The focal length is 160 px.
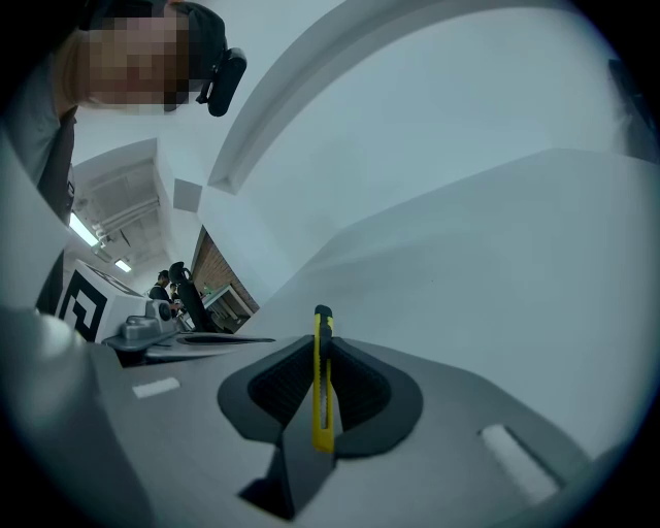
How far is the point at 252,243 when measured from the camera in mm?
1069

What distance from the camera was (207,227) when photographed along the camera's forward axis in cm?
111.9

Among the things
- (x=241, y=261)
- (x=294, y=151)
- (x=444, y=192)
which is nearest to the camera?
(x=444, y=192)

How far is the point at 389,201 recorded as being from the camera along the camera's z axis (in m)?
0.589

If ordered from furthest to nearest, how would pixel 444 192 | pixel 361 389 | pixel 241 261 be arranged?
pixel 241 261 → pixel 444 192 → pixel 361 389

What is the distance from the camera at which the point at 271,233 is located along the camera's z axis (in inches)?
40.55

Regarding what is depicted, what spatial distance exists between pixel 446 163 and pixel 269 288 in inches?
49.45

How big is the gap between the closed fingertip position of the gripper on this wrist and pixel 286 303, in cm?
25.0

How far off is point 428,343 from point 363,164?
0.643 m

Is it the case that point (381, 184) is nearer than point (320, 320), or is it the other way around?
point (320, 320)

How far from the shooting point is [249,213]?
40.91 inches

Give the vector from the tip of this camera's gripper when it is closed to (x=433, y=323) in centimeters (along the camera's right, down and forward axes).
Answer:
(10.6, 0.6, 1.9)

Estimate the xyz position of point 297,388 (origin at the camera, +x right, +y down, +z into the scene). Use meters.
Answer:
(-0.020, 0.081, 0.082)

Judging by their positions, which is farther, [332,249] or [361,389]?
[332,249]

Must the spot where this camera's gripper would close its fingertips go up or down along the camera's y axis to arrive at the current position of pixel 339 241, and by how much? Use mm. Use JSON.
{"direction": "up", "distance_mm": 124}

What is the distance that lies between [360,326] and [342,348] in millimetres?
94

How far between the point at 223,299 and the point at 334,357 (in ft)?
11.326

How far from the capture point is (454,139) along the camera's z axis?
35.7 cm

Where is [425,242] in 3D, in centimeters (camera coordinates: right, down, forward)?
(17.0, -3.3, 24.8)

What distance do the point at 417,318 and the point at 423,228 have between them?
226 mm

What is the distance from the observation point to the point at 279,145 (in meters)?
0.663

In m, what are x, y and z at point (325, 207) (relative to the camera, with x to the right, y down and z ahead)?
(-0.018, -0.264, 0.743)

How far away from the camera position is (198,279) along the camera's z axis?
10.454 feet

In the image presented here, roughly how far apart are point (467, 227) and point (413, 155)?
1.365ft

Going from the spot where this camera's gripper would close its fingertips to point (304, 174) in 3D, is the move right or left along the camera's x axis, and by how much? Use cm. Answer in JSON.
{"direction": "left", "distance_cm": 11.1}

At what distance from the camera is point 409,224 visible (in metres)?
0.349
